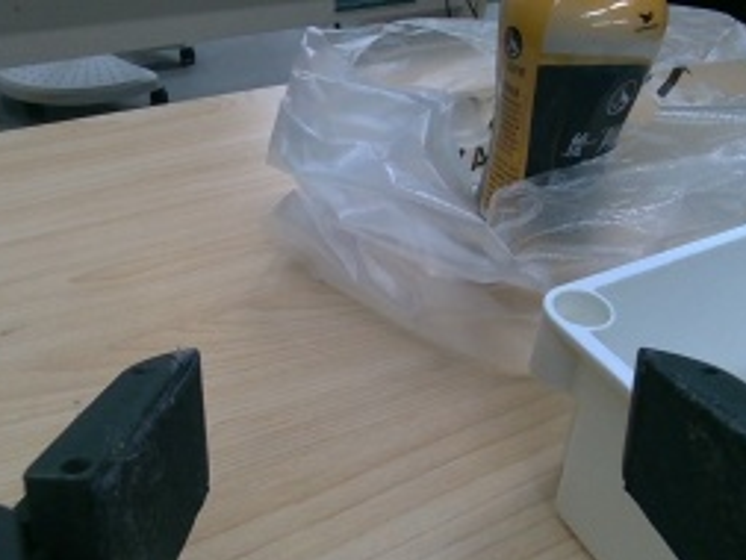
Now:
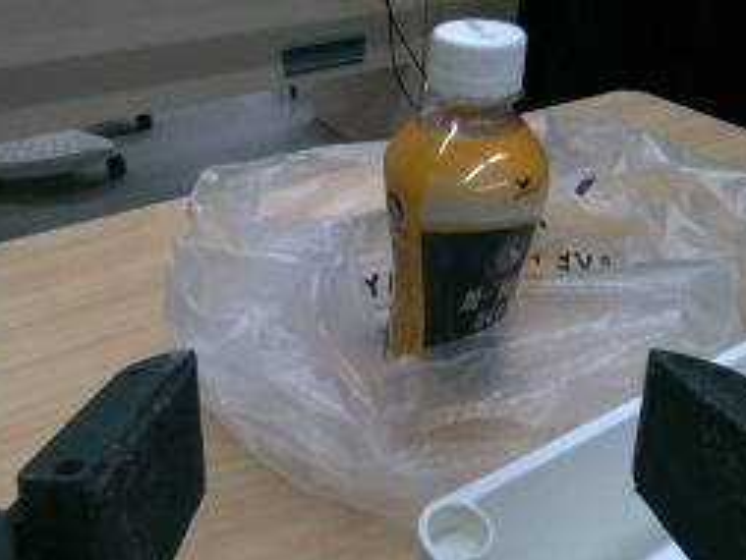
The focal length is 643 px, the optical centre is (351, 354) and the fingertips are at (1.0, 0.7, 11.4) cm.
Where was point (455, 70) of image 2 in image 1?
out of view
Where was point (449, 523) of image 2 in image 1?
[573, 303]
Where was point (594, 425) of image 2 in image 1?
[707, 239]
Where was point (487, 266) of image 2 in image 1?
[597, 108]
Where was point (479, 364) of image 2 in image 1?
[591, 187]
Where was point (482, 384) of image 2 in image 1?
[597, 199]
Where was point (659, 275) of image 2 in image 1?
out of view
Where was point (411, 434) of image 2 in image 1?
[529, 238]
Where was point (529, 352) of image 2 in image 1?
[642, 176]
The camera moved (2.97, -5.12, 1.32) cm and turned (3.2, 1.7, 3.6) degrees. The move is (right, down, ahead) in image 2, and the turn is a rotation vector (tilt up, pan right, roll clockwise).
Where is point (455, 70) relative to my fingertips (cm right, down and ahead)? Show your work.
Match in image 1: out of view, so can't triangulate
Depth by eye ≈ 19.6 cm
Right of the camera = (x - centre x) · depth / focal length = (455 - 351) · 19.6 / 643 = 3.2 cm
Down from the camera = (y - centre y) · depth / focal length = (70 - 354) · 19.6 / 643 = -8.7 cm
From the fingertips = (right, down, depth) - fingertips = (3.2, -8.7, 19.6) - (1.0, 0.7, 11.4) = (2.2, -9.4, 8.2) cm
Between the fingers? no
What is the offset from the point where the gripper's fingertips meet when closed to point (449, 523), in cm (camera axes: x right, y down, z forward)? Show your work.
Match in image 1: (573, 303)
Lens distortion: small
Corrected for the turn = (573, 303) rotated by (-3.2, -1.7, -3.6) degrees = (549, 326)
Parallax in y = 326 - 523 = -197 px
Pixels from centre = 326 - 354 = -28 px
Depth = (focal length · move down - pixels from centre · move ahead) / parallax = (643 · (-5.12) - (-28) · 1.32) / (-197) = (-3292.16 - (-36.96)) / (-197) = -3255.2 / (-197) = 16.5 cm
Right of the camera = (x - centre x) · depth / focal length = (449 - 351) · 16.5 / 643 = 2.5 cm
Down from the camera = (y - centre y) · depth / focal length = (523 - 354) · 16.5 / 643 = 4.3 cm
From the fingertips = (right, down, depth) - fingertips = (2.5, 4.3, 16.5) - (1.0, 0.7, 11.4) = (1.5, 3.6, 5.1) cm
Between the fingers? no
